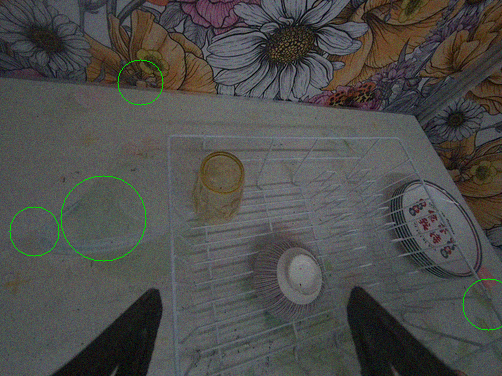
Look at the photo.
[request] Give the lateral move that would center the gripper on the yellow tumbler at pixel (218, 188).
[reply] Left 4.6 cm
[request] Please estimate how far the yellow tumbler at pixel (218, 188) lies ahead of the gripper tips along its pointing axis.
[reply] About 18.1 cm
